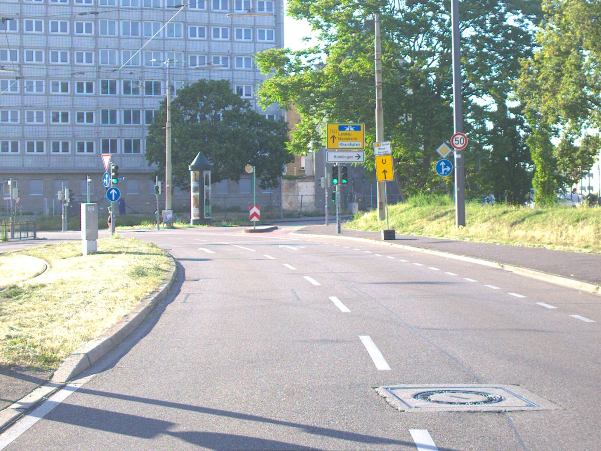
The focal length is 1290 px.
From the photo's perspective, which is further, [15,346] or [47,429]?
[15,346]

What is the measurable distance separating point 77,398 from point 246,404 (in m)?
1.43

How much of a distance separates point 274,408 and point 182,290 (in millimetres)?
14414

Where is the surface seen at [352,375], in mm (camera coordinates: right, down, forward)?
(464, 1326, 11493)

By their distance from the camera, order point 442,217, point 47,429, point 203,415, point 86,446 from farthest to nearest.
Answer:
point 442,217 > point 203,415 > point 47,429 > point 86,446

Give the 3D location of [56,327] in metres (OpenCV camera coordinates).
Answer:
(-2.91, 1.21, 15.37)

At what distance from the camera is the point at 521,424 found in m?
9.02

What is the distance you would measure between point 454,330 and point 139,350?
13.0 feet

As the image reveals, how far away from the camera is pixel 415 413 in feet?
30.9

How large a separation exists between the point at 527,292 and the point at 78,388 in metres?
12.0

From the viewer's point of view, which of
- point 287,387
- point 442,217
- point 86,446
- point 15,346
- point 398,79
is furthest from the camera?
point 398,79

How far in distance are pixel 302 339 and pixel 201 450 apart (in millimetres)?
6436

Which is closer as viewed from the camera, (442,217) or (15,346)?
(15,346)

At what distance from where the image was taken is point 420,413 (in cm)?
955

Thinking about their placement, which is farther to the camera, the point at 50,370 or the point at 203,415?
the point at 50,370

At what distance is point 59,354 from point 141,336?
2.77 metres

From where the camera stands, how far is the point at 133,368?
1204 centimetres

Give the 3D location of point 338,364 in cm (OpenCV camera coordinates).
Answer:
(36, 132, 1231)

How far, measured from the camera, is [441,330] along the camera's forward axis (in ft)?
50.6

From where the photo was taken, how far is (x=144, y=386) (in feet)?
35.6

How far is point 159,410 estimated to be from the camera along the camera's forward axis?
9564 mm

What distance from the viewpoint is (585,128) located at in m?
48.9

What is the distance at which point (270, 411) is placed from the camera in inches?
377
